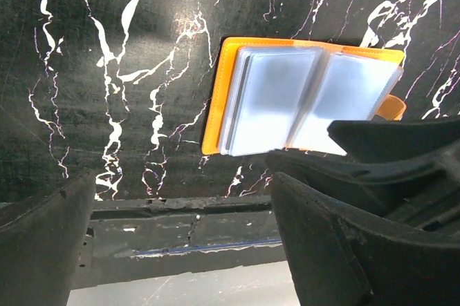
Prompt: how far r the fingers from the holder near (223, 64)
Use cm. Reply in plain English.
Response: Straight-line range from the fingertips to the holder near (223, 64): 10.7 centimetres.

